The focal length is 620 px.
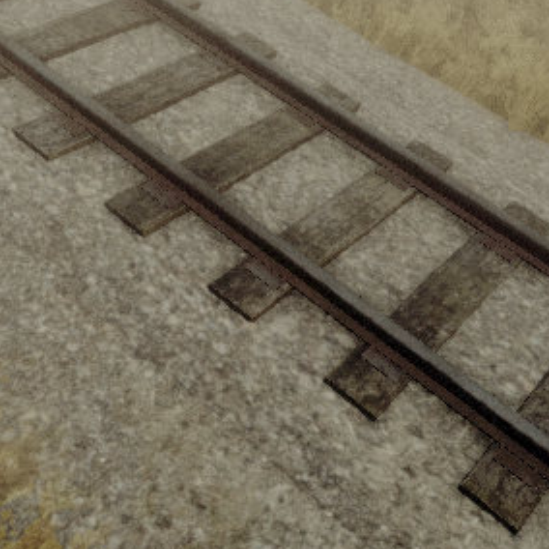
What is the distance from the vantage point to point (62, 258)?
4.22 metres

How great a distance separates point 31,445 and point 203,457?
0.94 m

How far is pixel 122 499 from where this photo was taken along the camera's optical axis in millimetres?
3214

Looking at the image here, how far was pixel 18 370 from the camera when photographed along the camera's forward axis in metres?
3.66

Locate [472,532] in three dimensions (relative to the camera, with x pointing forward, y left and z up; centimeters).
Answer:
(316, -108, -141)

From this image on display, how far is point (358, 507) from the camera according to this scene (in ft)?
10.7

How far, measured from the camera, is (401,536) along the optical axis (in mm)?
3173

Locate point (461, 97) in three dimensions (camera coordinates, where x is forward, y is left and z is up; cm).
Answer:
(655, -193, 176)

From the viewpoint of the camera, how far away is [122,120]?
5.04 m

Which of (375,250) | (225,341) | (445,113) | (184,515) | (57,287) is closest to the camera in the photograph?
(184,515)

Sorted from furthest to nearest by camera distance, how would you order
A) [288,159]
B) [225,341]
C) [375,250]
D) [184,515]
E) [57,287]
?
[288,159], [375,250], [57,287], [225,341], [184,515]

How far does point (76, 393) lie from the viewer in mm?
3601

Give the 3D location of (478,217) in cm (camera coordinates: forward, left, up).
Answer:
(481, -158, 41)

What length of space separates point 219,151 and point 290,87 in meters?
0.97

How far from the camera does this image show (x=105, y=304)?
4.03m

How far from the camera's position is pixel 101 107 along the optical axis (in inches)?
190

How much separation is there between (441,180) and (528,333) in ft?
4.50

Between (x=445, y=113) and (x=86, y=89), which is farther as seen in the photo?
(x=445, y=113)

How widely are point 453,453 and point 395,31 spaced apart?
5.00 metres

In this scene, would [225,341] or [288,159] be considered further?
[288,159]

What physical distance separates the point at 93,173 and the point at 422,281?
249 cm

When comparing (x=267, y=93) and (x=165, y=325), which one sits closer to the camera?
(x=165, y=325)

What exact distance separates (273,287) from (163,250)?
31.2 inches
